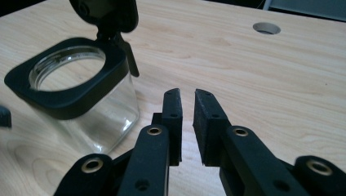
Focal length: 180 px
Looking through the camera, the spot at pixel (x=198, y=11) is about 387 millimetres away.
Relative to the camera, the spot at pixel (x=48, y=168) sits at a depth of 167 millimetres.
For the spot at pixel (x=73, y=152) versus the spot at pixel (x=260, y=152), closer to the camera is the spot at pixel (x=260, y=152).
Between the spot at pixel (x=36, y=103) and the spot at pixel (x=84, y=24), the greater distance from the camera belongs to the spot at pixel (x=84, y=24).
The estimated depth of the spot at pixel (x=339, y=92) from the camera is 220 millimetres.
The Euclidean distance from the spot at pixel (x=73, y=152) to the spot at pixel (x=198, y=11) measures 357 millimetres.
